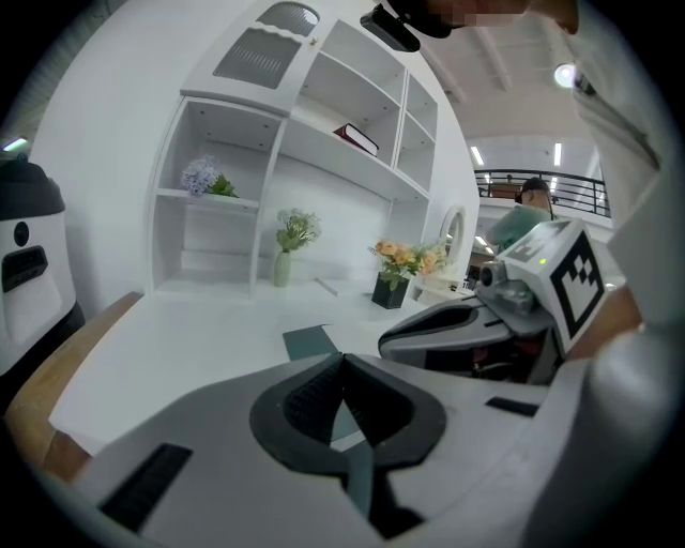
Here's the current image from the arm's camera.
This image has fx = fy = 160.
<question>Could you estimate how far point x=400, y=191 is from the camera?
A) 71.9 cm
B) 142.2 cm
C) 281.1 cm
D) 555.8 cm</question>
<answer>A</answer>
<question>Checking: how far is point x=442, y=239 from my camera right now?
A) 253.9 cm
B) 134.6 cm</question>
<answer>B</answer>
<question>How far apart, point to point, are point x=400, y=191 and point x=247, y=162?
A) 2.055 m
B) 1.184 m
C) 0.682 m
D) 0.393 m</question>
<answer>C</answer>
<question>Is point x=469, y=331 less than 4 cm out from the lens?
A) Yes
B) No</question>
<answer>B</answer>
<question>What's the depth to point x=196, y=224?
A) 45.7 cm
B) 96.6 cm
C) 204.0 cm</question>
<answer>A</answer>
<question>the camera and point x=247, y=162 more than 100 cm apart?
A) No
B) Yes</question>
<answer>A</answer>
